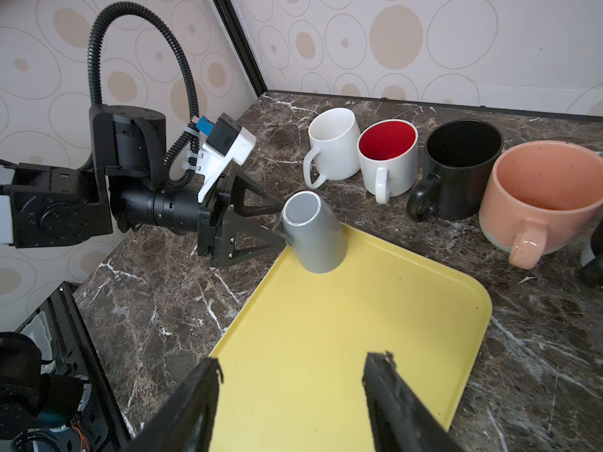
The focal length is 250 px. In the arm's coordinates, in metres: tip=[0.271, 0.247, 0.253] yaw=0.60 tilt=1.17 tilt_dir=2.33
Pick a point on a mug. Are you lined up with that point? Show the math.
Mug: at (315, 234)
Going straight down, the gripper lands at: (367, 414)
Offset right in the image: about -0.022 m
Offset up in the image: about 0.169 m
Image right, in the arm's axes = (cos(yaw), sin(yaw)) = (cos(0.60), sin(0.60)) = (0.825, 0.565)
Image up, in the arm's axes = (-sin(yaw), cos(yaw)) = (-0.565, 0.825)
Move = offset right * image right + offset up * image up = -0.022 * (0.825, 0.565) + 0.169 * (-0.565, 0.825) = (-0.114, 0.127) m
New position = tip + move = (0.271, 0.247) + (-0.114, 0.127) = (0.157, 0.374) m
Length of the move = sqrt((-0.114)^2 + 0.127^2) = 0.171 m
Lined up (within 0.02 m)? 0.171 >= 0.02, so no
